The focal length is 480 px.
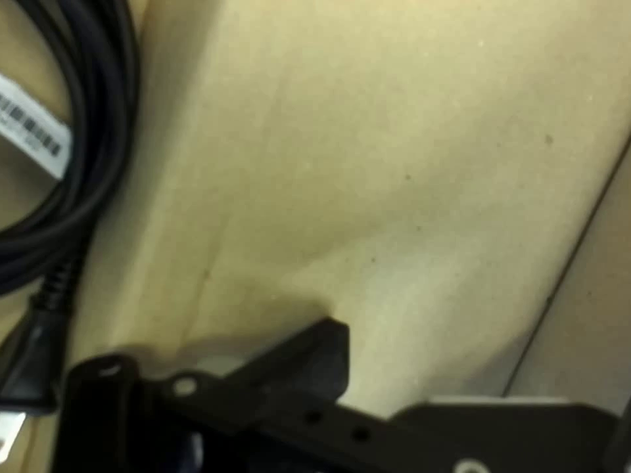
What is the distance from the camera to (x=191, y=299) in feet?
0.402

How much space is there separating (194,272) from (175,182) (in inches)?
0.93

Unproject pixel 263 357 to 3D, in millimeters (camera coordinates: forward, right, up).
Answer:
(114, -12, -28)

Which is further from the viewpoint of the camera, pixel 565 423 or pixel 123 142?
pixel 123 142

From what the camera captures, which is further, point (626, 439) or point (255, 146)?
point (255, 146)

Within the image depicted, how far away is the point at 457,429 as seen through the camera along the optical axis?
75 mm

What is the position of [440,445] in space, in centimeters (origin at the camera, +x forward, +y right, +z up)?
(7.3, 1.9, -3.2)

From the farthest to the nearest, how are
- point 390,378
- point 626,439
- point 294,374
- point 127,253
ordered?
point 390,378
point 127,253
point 294,374
point 626,439

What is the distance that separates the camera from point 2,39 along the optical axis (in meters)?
0.114

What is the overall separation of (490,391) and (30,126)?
0.586 ft

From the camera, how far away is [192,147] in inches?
4.23

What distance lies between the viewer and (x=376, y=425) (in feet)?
0.265

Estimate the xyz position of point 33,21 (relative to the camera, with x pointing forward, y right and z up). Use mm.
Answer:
(112, -62, 48)

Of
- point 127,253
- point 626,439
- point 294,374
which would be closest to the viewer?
point 626,439

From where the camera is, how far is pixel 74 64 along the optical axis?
0.383 feet

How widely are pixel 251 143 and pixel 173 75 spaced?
2.2cm

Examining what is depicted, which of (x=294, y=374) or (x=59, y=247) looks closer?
(x=294, y=374)

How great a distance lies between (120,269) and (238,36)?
60 mm

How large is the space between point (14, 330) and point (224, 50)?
9.5 centimetres

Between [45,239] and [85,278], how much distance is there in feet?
0.079

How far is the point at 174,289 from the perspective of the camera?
119 millimetres

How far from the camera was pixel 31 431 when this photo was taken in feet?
0.493

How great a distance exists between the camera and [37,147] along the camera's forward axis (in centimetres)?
11.4
